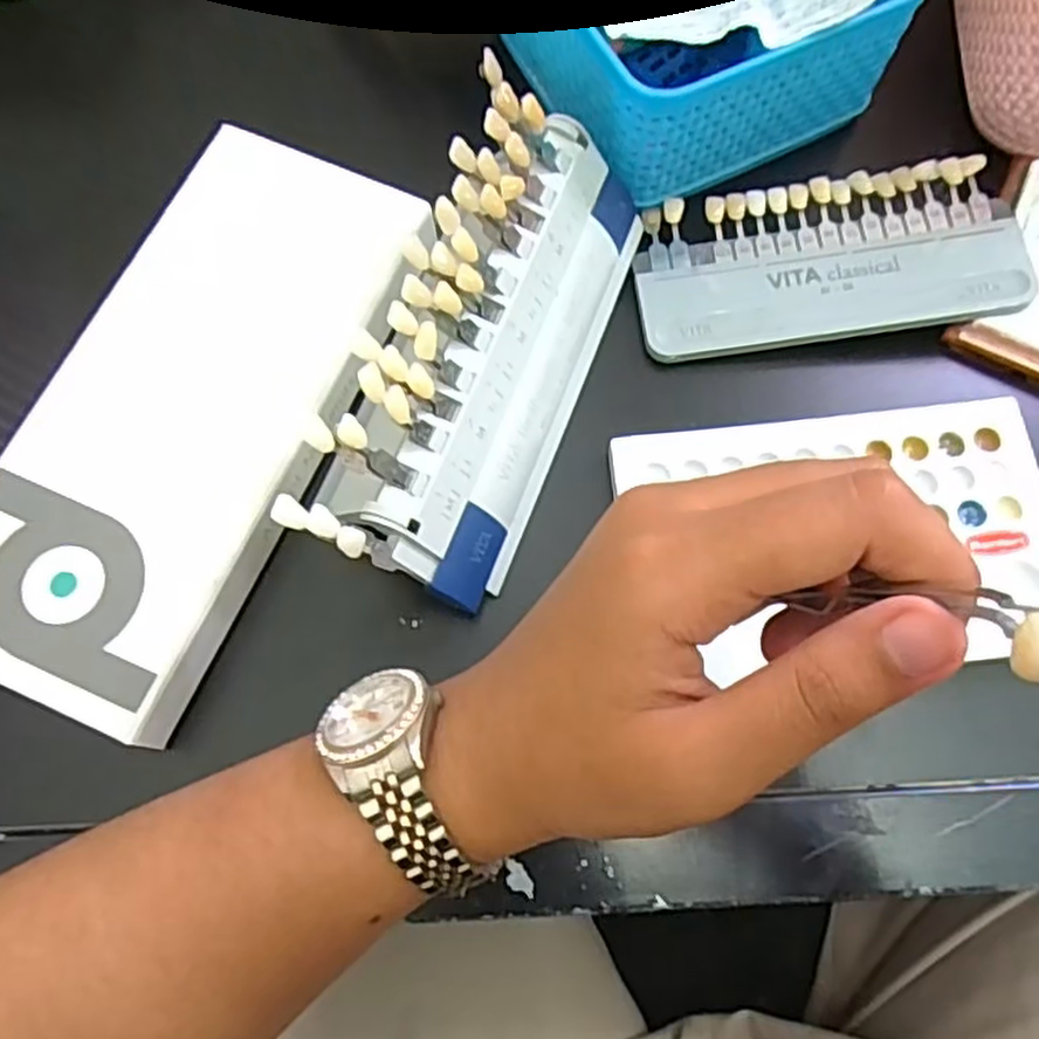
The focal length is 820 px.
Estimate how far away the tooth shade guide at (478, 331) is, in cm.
28.1
